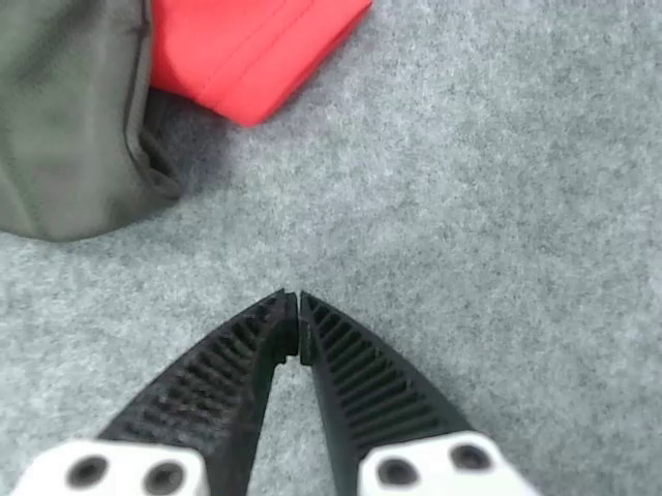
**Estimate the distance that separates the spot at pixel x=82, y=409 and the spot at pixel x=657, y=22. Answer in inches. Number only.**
8.3

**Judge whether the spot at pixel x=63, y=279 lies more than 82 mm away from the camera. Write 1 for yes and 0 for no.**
1

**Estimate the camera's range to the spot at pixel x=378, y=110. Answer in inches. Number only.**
5.7

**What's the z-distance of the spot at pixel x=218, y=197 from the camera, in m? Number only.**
0.142

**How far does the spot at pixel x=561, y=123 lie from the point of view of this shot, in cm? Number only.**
14.4

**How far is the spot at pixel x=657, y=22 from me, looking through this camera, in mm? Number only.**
146

